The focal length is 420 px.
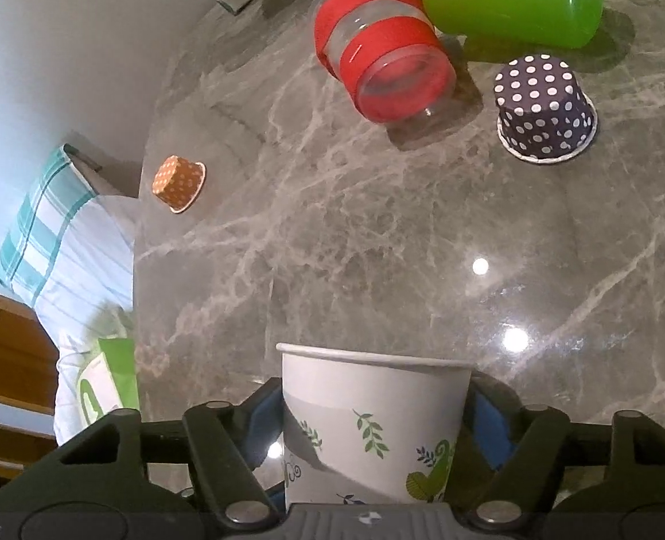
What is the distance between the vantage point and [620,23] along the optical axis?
164mm

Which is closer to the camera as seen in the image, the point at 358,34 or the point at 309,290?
the point at 358,34

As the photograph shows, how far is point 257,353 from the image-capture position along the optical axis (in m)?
0.234

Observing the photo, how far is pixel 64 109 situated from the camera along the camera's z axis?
0.652 metres

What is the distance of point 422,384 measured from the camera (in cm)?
10.3

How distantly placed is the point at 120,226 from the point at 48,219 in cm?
17.1

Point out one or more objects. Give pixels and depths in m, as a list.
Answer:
- plaid cloth [54, 224]: 0.715 m

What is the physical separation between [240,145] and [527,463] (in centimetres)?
31.5

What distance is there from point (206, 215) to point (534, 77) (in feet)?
0.817

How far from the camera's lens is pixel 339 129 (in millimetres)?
261

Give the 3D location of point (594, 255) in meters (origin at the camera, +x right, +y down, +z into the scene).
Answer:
(0.101, -0.007, 0.144)

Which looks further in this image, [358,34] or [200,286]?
[200,286]

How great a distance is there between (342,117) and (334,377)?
20.1 centimetres

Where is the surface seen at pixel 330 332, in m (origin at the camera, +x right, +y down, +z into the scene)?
(-0.001, 0.031, 0.209)

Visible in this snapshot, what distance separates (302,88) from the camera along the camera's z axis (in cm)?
30.7

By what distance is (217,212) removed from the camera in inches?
12.26

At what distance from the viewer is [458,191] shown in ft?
0.633

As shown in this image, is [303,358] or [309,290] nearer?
[303,358]
